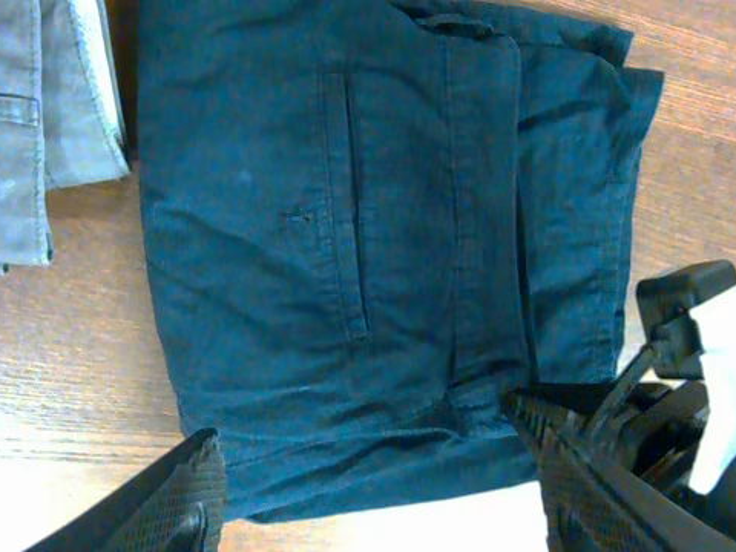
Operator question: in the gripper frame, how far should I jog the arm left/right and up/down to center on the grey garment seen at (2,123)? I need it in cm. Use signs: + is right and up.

[-17.2, 3.7]

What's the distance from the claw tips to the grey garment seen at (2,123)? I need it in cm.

23.6

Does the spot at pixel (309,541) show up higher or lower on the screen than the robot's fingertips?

Lower.

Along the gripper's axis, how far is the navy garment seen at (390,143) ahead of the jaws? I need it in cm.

20.7

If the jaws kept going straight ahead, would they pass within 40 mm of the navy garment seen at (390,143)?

Yes.

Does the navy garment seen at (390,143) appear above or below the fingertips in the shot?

Above.

